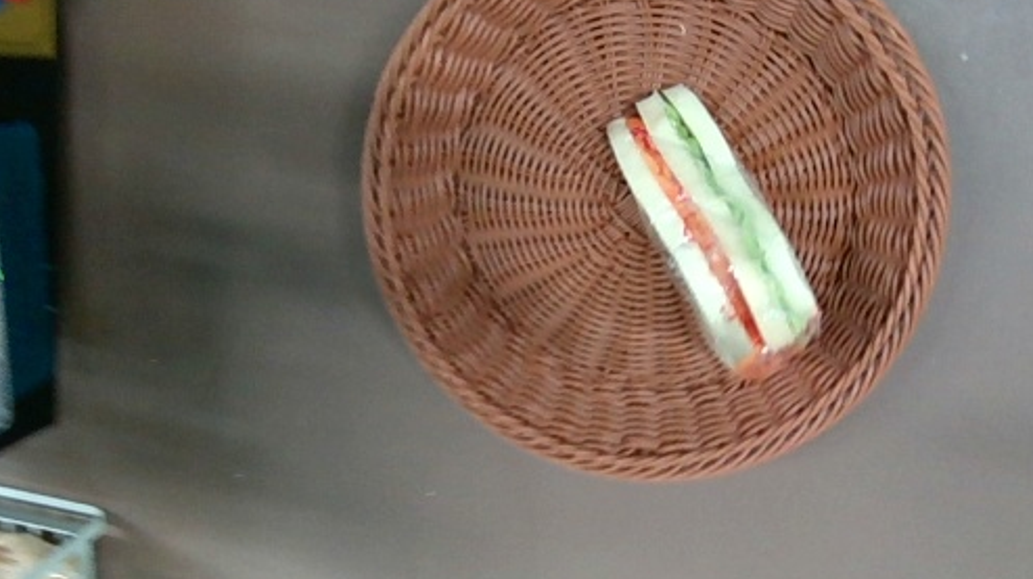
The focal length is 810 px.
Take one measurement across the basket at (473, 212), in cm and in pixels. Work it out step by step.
Physical size ≈ 29.0 cm
Edge pixels: (371, 250), (943, 123)
Size in pixels = √((943 - 371)² + (250 - 123)²) = 586 px
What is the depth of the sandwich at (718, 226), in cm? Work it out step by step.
Physical size ≈ 4.8 cm
Edge pixels: (668, 253), (762, 203)
Size in pixels = √((762 - 668)² + (253 - 203)²) = 106 px
Distance from the camera = focal length × physical size / size in pixels = 810 × 4.8 / 106 = 36.7 cm
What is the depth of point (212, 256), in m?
0.496
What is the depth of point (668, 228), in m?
0.376
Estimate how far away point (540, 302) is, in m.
0.471
